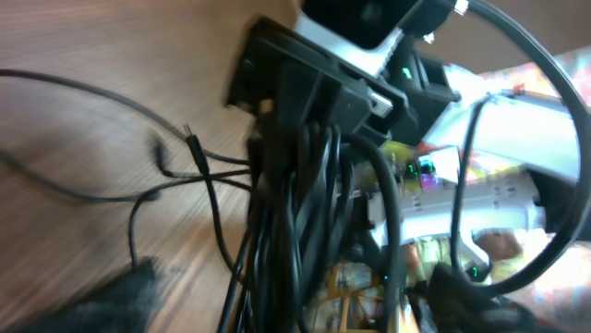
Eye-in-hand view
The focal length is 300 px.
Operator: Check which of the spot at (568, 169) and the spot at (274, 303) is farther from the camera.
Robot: the spot at (568, 169)
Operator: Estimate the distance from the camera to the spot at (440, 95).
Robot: 226 millimeters
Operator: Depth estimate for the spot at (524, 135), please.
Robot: 258 millimeters
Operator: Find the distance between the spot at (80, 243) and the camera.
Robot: 226 millimeters
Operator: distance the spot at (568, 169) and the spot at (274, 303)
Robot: 315 millimeters
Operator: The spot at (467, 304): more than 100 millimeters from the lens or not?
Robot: no
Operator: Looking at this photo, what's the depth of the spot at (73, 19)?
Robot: 250 millimeters
